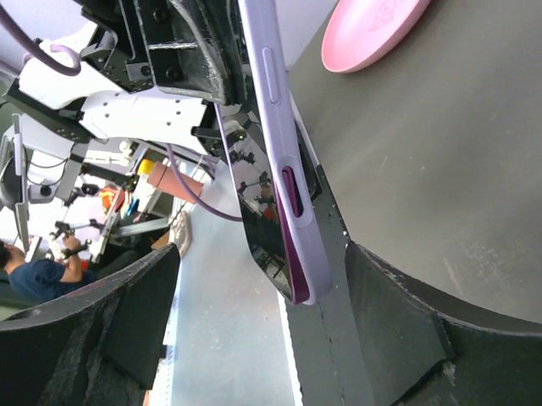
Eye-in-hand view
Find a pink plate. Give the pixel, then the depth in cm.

(364,35), 46.1 cm

